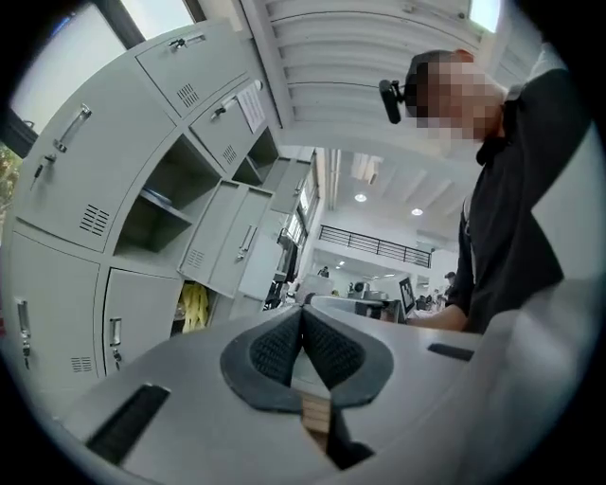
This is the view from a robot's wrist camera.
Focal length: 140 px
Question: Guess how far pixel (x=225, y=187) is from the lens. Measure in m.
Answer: 0.548 metres

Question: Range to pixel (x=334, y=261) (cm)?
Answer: 619.3 centimetres

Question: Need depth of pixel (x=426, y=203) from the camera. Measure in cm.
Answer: 436.1 centimetres

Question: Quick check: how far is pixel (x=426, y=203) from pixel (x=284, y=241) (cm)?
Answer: 559.7 centimetres

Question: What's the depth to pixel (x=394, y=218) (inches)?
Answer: 224.0 inches

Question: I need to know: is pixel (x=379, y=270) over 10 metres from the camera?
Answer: No

